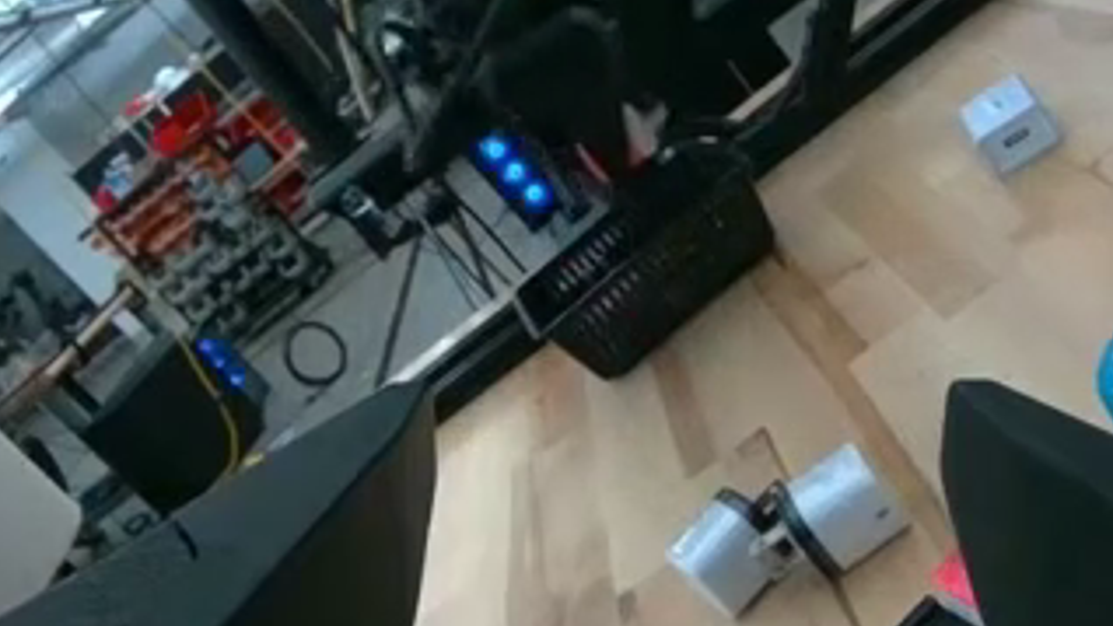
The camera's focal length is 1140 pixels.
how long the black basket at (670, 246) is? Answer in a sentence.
Tip to tip, the black basket at (670, 246) measures about 14.1 cm.
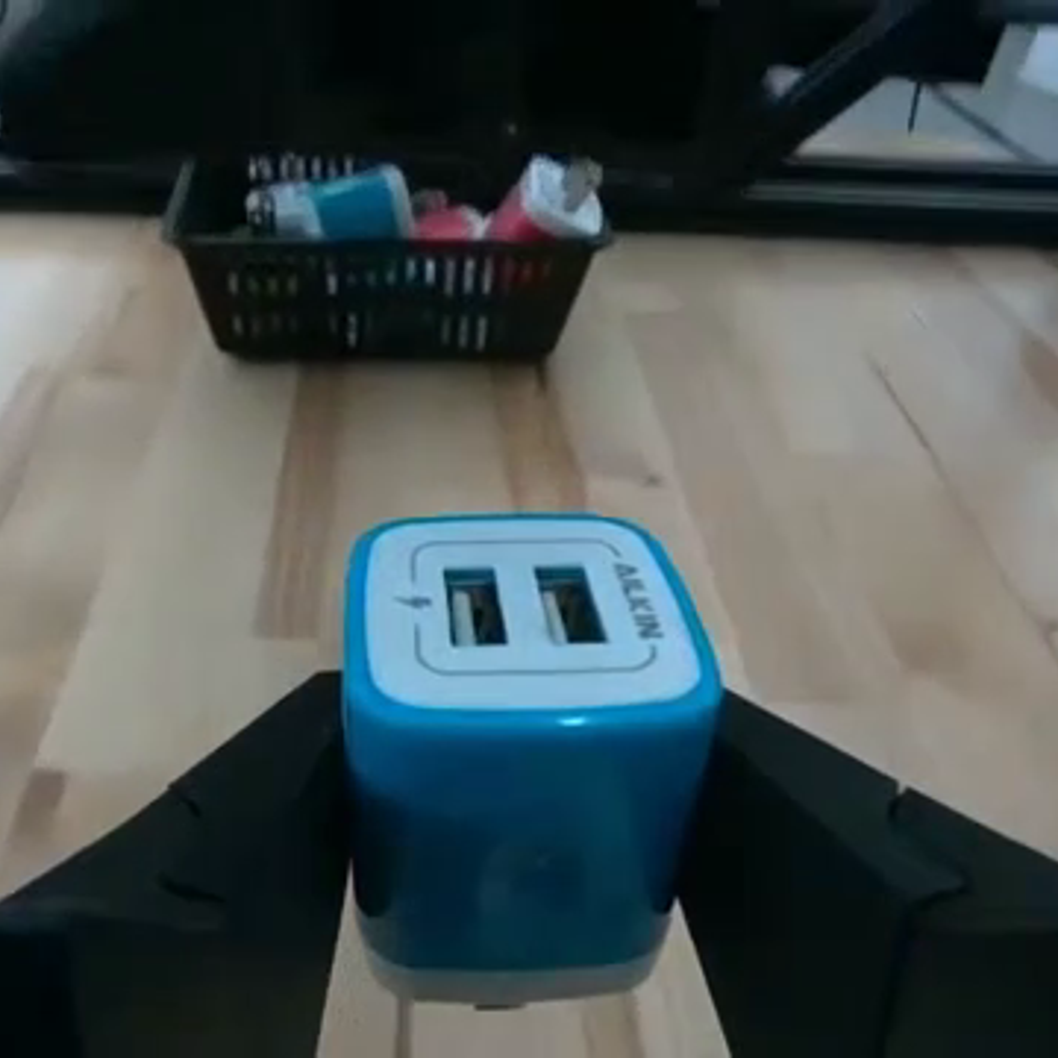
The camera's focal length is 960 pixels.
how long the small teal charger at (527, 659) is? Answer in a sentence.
Tip to tip, the small teal charger at (527, 659) measures about 4.8 cm.
